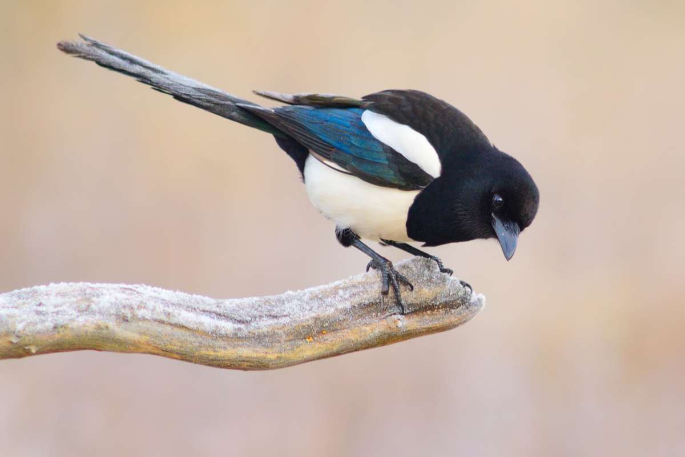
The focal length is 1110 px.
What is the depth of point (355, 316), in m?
0.88
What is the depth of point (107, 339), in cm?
78.3
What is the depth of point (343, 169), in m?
0.95
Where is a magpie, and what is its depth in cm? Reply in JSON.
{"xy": [373, 162], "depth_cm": 93.7}
